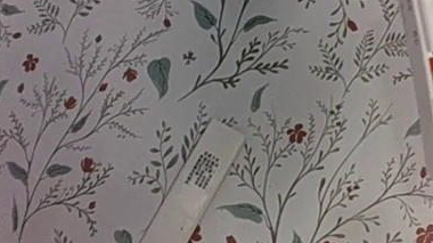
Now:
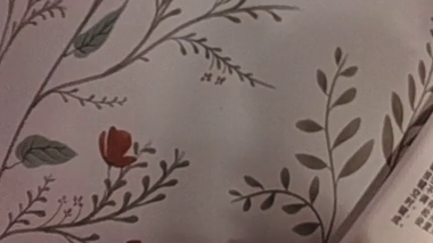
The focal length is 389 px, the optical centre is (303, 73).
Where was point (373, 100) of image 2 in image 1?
[177, 139]
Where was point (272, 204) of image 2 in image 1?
[143, 181]
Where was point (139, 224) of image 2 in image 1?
[95, 194]
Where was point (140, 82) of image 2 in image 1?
[96, 139]
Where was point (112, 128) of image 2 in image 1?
[85, 157]
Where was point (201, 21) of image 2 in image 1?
[116, 116]
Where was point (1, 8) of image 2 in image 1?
[39, 115]
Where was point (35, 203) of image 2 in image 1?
[53, 192]
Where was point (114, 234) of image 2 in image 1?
[85, 199]
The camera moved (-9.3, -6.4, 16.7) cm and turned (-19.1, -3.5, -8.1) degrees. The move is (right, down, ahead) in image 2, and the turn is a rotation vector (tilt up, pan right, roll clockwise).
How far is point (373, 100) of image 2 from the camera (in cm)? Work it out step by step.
In image 1: (177, 139)
Lens distortion: too large to triangulate
Depth by eye ≈ 10.6 cm
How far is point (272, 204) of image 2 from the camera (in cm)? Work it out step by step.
In image 1: (143, 181)
Lens distortion: too large to triangulate
Depth by eye ≈ 10.3 cm
